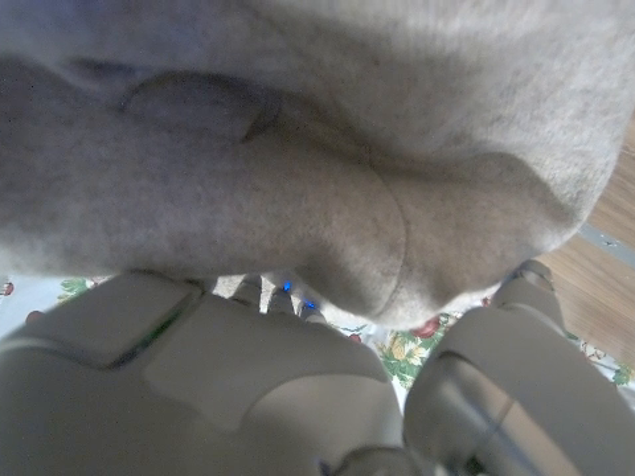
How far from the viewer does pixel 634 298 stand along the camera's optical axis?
0.245 m

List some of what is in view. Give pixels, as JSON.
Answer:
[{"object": "coat", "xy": [312, 158]}]

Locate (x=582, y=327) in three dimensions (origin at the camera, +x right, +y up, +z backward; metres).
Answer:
(0.388, -0.120, -0.392)

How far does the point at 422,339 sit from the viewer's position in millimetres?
443

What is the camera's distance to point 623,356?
414 millimetres

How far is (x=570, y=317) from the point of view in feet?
1.259

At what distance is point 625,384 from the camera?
450 millimetres

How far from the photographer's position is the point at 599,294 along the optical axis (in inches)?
10.78

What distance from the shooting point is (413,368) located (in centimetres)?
43.6

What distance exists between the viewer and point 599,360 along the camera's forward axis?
0.458 meters
